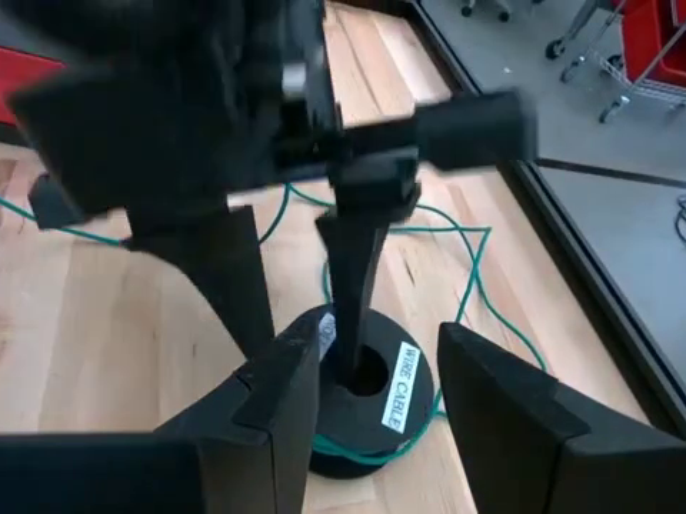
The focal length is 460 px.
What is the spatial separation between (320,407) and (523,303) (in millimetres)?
184

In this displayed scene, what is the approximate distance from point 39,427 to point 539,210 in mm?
345

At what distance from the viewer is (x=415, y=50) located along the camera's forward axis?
51.6 centimetres

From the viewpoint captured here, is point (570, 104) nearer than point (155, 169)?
No

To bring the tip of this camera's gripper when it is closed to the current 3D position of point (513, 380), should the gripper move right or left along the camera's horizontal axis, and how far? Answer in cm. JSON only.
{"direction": "right", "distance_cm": 1.8}

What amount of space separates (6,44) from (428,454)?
0.290 m

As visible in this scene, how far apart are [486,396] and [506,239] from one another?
0.931ft

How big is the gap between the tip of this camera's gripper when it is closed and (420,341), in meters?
0.156

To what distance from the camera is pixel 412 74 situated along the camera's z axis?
473 millimetres

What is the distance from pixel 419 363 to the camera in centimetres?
20.3

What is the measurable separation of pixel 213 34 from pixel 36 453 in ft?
0.274

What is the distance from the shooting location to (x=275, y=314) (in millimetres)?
240

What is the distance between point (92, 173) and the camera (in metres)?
0.109

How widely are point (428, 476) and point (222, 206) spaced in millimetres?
150

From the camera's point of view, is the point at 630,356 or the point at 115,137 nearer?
the point at 115,137

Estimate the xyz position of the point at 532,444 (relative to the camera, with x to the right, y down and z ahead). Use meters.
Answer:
(0.027, 0.027, 0.065)

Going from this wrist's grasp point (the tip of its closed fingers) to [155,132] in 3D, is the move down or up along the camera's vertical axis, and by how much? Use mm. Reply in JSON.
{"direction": "up", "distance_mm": 47}

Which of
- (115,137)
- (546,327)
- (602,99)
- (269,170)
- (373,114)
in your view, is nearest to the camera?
(115,137)

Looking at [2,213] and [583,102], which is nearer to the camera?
[2,213]

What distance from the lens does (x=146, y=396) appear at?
0.194m

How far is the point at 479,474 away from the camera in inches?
3.23

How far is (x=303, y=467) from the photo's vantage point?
0.283ft

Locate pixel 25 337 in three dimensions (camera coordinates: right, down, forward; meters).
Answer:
(-0.136, 0.035, 0.194)

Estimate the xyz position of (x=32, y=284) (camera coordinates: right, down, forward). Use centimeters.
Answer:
(-14.4, 1.3, 21.0)

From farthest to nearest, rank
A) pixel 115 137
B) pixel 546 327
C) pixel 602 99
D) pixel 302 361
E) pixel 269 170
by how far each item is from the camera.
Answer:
1. pixel 602 99
2. pixel 546 327
3. pixel 269 170
4. pixel 115 137
5. pixel 302 361

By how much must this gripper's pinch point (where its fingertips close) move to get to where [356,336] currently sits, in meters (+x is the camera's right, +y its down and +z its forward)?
(-0.004, 0.011, 0.068)

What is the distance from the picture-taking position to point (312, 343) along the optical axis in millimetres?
89
